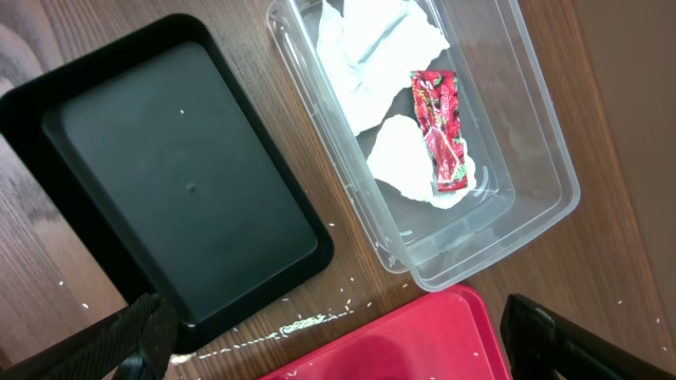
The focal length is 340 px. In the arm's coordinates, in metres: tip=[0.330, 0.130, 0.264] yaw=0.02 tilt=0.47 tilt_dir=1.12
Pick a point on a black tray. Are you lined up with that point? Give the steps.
Black tray: at (132, 128)
Where the gripper would land: (279, 210)
Gap right in the picture ~ -0.140 m
Gap up in the picture ~ 0.081 m
Picture right, in the arm's axes = (cos(yaw), sin(yaw)) = (cos(0.02), sin(0.02)) = (1.000, 0.020)
Picture up, in the arm's axes = (-sin(yaw), cos(yaw)) = (-0.020, 1.000)
Move = gap right * picture right + gap up * picture up = -0.140 * (1.000, 0.020) + 0.081 * (-0.020, 1.000) = (-0.142, 0.078) m
Target = tip + move = (0.330, 0.130) + (-0.142, 0.078) = (0.188, 0.208) m
Distance to move = sqrt((-0.142)**2 + 0.078**2) = 0.162 m
Lined up (within 0.02 m)? 0.162 >= 0.02, so no
